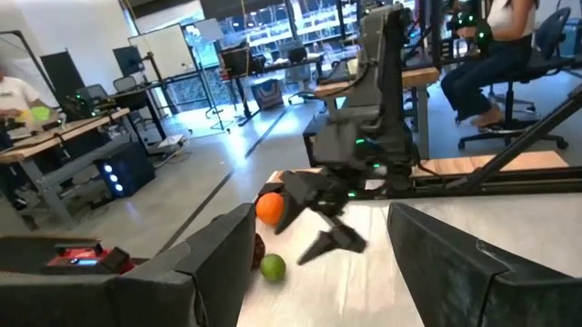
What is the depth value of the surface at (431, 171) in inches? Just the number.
29.0

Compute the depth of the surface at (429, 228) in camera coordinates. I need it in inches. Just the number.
3.2

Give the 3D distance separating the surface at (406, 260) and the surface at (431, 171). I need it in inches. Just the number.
28.2

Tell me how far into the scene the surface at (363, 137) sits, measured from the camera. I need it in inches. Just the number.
15.4

